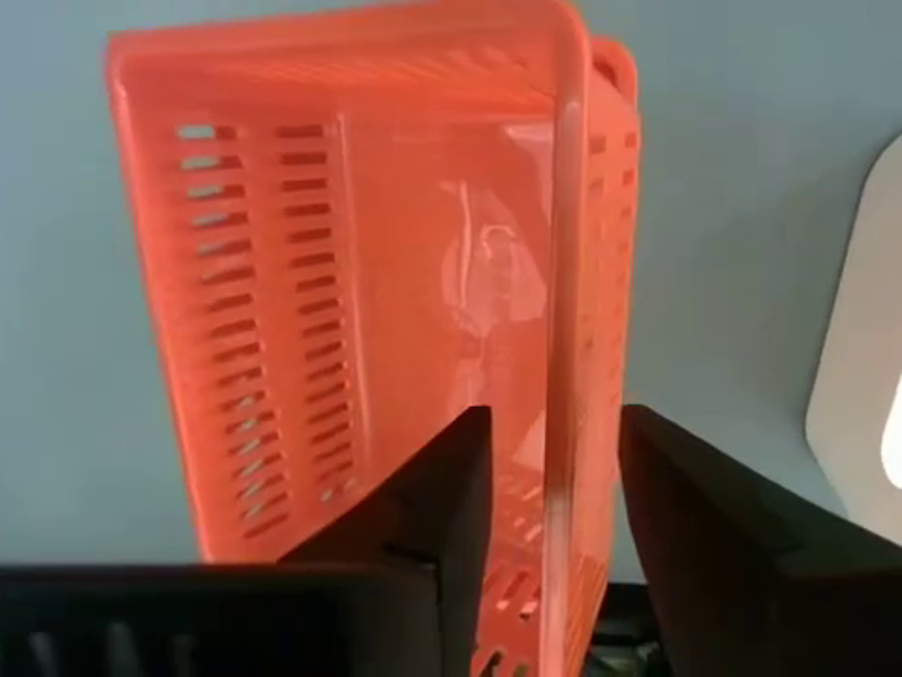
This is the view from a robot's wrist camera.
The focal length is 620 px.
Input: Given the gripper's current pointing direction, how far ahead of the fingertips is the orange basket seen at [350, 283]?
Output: 83 millimeters
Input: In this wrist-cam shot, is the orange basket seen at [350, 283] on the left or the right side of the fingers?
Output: left
